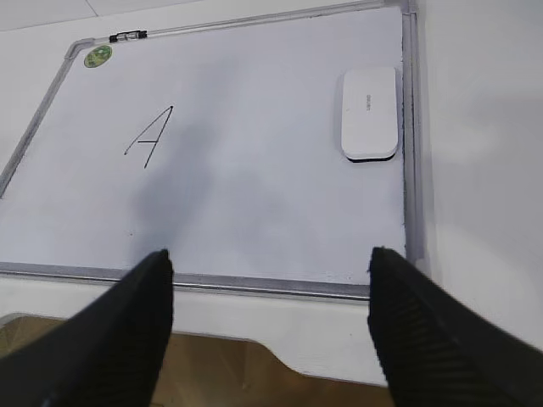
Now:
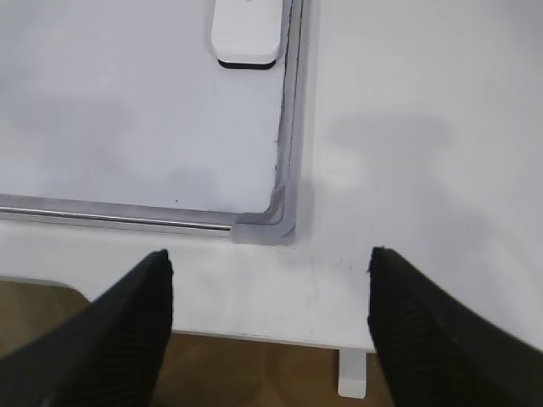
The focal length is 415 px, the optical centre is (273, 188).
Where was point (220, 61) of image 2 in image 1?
[349, 158]
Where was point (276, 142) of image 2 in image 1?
[403, 224]
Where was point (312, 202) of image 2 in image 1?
[439, 274]
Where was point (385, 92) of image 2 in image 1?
[497, 171]
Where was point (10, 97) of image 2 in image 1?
[202, 201]
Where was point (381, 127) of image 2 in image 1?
[496, 203]
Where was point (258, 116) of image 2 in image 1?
[385, 202]
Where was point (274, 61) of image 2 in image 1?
[394, 154]
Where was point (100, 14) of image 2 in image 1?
[255, 129]
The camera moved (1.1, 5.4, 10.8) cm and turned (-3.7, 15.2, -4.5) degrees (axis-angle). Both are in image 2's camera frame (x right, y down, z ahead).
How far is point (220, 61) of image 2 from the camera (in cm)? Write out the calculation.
Match in image 1: (349, 158)
Lens distortion: small
Without the rotation = (349, 158) rotated by (3.7, -15.2, 4.5) degrees = (241, 133)
Shift in y = 133 − 61 = 72 px
Pixels from centre = 133 − 188 = -55 px
Depth = (focal length × move down − pixels from centre × move ahead) ÷ shift = (415 × 5.4 − (-55) × 10.8) ÷ 72 = (2241 − (-594)) ÷ 72 = 2835 ÷ 72 = 39.4 cm
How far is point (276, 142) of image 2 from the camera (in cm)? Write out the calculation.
Match in image 1: (403, 224)
Lens distortion: small
Without the rotation = (403, 224) rotated by (3.7, -15.2, 4.5) degrees = (287, 201)
Shift in y = 201 − 142 = 59 px
Pixels from centre = 201 − 188 = 13 px
Depth = (focal length × move down − pixels from centre × move ahead) ÷ shift = (415 × 5.4 − 13 × 10.8) ÷ 59 = (2241 − 140.4) ÷ 59 = 2100.6 ÷ 59 = 35.6 cm
